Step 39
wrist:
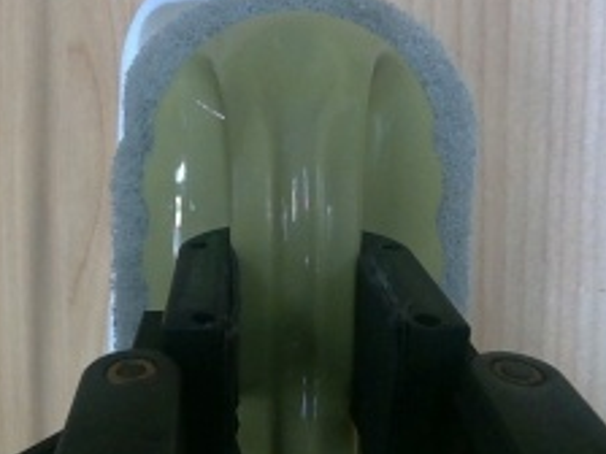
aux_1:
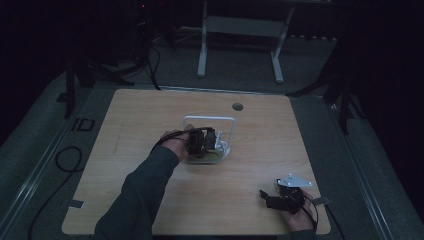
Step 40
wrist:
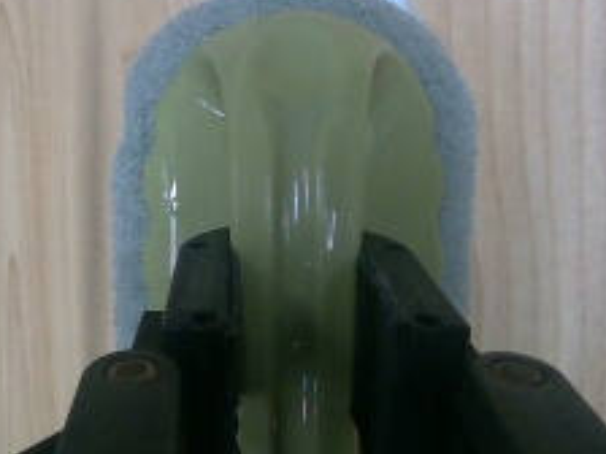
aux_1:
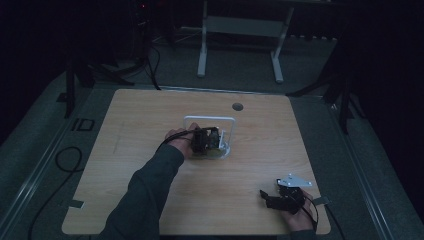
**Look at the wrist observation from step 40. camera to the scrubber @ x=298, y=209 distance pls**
94 millimeters

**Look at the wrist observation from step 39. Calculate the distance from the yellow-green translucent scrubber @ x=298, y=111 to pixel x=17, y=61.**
170 millimeters

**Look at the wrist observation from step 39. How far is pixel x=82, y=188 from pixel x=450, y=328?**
170 millimeters

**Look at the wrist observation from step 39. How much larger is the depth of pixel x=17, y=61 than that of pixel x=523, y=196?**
46 millimeters

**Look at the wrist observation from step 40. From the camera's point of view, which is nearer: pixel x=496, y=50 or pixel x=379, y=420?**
pixel x=379, y=420

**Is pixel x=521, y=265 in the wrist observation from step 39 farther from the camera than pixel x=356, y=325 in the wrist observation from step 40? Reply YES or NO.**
YES

